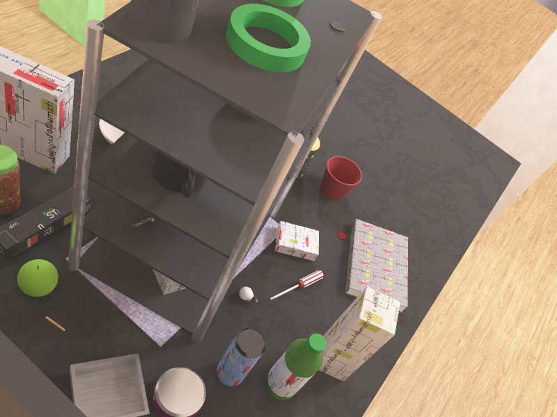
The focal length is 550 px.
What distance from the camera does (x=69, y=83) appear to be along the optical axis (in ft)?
3.331

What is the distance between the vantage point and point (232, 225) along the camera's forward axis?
86.4cm

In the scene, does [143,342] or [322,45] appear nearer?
[322,45]

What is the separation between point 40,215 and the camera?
3.383ft

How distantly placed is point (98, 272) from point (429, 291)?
0.734 m

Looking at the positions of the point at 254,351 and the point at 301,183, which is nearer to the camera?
the point at 254,351

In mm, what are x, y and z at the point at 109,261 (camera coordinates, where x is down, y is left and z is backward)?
(102, 322, -1054)

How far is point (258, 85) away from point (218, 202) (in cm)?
26.6

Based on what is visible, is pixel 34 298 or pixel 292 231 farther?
pixel 292 231

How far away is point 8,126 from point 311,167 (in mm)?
698

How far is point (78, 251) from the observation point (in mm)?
981

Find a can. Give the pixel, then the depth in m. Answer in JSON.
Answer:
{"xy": [179, 393], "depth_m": 0.914}

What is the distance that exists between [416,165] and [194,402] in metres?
0.943

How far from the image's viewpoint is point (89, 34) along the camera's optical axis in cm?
63.8

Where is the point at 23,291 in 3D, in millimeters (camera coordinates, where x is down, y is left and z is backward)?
(142, 437, -944)

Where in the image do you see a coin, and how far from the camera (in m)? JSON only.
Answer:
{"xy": [337, 26], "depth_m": 0.811}

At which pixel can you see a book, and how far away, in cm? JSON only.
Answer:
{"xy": [377, 262], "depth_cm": 125.1}

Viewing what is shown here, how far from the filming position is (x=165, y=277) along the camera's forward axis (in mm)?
1028

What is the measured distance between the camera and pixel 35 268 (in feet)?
3.080

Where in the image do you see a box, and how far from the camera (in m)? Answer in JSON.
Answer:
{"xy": [359, 333], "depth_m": 0.939}

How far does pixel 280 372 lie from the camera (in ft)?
3.113
